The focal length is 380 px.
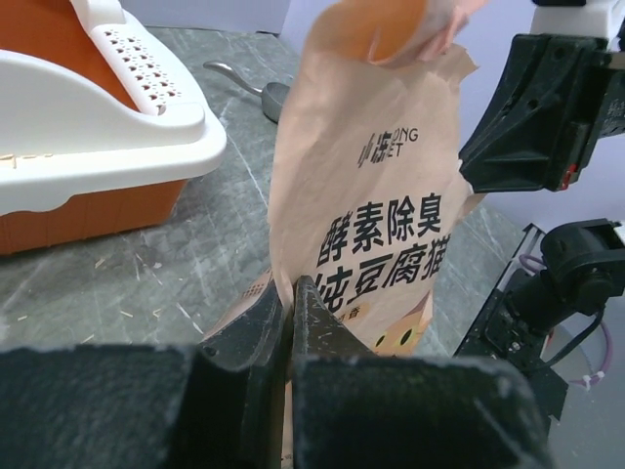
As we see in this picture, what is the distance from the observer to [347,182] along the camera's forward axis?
0.491ft

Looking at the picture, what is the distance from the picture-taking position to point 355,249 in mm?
175

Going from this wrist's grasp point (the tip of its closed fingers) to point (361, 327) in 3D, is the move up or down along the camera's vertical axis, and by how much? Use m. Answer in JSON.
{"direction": "down", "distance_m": 0.030}

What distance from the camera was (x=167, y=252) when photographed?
0.36 m

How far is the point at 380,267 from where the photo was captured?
0.19 m

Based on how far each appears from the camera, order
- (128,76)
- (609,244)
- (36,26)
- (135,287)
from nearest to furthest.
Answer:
(135,287), (128,76), (36,26), (609,244)

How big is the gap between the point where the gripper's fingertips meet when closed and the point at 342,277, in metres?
0.03

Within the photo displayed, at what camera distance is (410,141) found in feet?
0.58

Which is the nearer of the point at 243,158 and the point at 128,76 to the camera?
the point at 128,76

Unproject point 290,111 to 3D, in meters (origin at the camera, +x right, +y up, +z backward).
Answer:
(-0.006, 0.038, -0.115)

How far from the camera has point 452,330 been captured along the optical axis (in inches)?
17.38

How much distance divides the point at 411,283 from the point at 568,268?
29.9 centimetres

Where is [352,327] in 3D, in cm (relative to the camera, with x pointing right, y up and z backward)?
(2.1, -4.6, -19.4)

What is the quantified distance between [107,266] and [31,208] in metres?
0.11

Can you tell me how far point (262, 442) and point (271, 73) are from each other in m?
0.76

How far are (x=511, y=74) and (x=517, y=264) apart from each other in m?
0.41

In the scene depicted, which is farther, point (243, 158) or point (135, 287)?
point (243, 158)

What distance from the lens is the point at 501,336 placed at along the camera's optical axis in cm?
45.6

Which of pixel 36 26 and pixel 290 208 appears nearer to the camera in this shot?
pixel 290 208

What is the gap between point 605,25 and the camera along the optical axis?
239mm

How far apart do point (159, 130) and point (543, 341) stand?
0.50m

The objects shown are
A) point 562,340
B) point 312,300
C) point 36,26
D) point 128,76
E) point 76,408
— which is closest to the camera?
point 76,408

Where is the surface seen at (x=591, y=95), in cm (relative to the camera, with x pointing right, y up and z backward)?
(18.5, 9.4, -25.0)

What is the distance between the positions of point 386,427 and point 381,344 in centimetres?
20.0

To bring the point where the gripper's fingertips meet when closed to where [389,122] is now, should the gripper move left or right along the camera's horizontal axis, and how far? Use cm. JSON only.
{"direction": "right", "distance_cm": 3.8}

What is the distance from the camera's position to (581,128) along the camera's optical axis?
0.25 m

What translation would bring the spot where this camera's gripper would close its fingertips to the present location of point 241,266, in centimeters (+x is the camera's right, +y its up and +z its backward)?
(-6.4, -1.2, -23.4)
